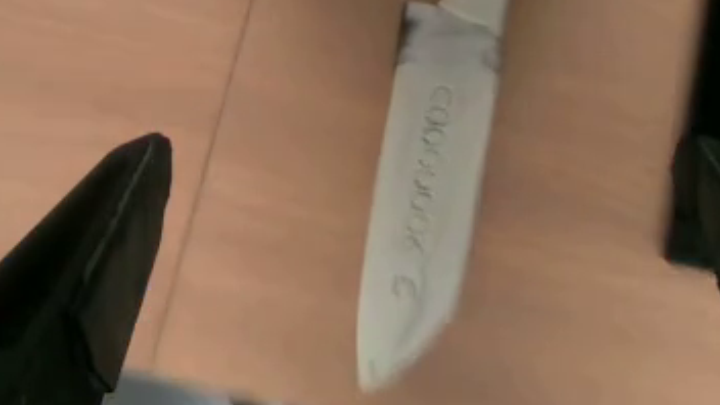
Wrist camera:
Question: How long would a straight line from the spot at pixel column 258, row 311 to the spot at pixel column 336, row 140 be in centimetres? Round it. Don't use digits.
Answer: eight centimetres

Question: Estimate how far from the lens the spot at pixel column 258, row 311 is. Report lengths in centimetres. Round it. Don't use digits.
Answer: twenty-eight centimetres

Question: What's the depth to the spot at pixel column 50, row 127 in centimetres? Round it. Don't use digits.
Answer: twenty-nine centimetres

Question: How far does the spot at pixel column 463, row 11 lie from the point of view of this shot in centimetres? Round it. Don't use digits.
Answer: twenty-seven centimetres

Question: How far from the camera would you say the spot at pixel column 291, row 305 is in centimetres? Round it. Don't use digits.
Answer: twenty-eight centimetres

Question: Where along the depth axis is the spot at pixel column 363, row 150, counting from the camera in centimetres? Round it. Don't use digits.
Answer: twenty-eight centimetres

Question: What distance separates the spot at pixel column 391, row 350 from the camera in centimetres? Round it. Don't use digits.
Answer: twenty-six centimetres

